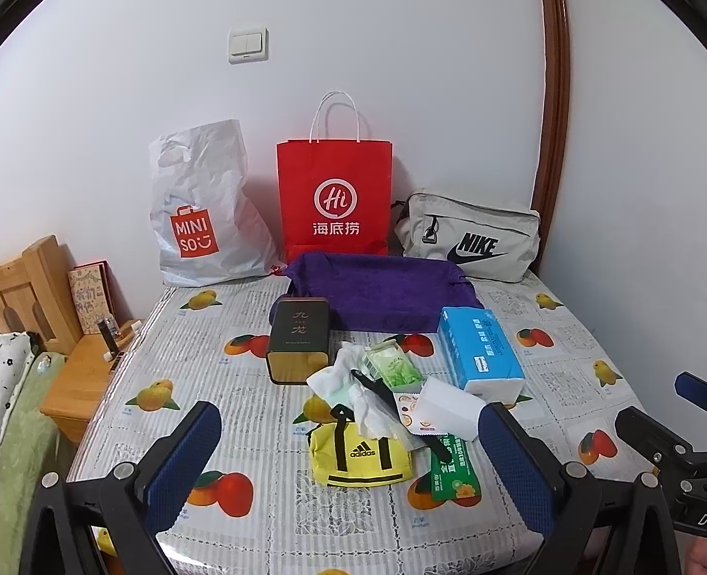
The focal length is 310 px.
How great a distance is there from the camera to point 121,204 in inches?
24.63

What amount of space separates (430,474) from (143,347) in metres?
0.483

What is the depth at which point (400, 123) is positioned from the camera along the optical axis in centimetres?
66.0

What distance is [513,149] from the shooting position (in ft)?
2.354

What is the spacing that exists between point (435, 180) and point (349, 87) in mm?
318

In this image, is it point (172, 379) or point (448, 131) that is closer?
point (172, 379)

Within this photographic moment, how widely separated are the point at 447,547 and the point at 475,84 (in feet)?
2.967

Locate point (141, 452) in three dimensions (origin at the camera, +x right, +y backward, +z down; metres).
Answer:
(-0.261, -0.269, 0.195)

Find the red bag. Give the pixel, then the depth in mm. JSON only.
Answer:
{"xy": [334, 199], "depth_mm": 606}

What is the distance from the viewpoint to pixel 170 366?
0.402 m

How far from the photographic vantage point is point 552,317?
556mm

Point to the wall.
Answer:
(406, 43)

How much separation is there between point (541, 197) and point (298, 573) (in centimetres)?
98.7

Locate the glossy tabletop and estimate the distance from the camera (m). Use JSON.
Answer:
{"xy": [191, 552], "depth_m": 0.182}

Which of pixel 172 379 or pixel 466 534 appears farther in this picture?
pixel 172 379

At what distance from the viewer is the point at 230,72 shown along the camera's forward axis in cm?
53.6

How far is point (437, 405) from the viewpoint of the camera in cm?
30.7

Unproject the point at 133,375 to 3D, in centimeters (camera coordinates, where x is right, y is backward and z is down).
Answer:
(-34.3, -37.4, 12.8)

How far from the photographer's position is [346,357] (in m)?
0.389

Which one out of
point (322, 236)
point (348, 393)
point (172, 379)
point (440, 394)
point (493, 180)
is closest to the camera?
point (440, 394)
